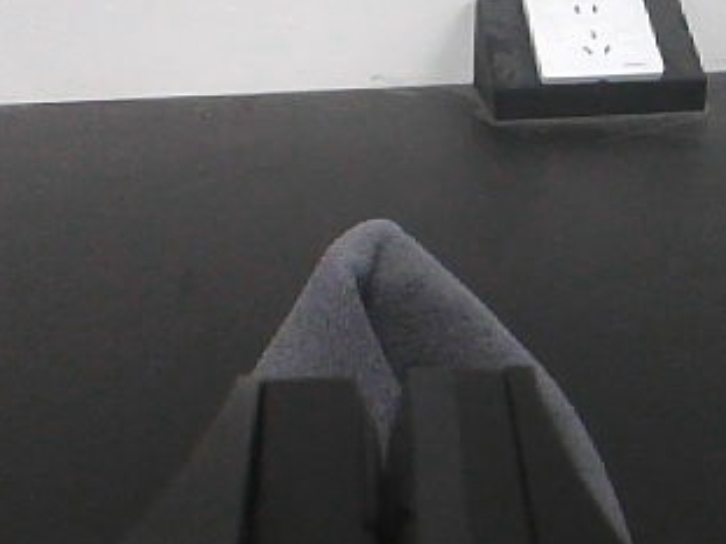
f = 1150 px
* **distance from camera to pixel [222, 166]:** 28 inches.
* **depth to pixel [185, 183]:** 27 inches.
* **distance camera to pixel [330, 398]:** 4 inches.
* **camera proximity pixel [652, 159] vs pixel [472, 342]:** Pixel [472, 342].
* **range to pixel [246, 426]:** 4 inches.
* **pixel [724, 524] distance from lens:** 16 inches.
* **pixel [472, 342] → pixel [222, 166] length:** 14 inches.
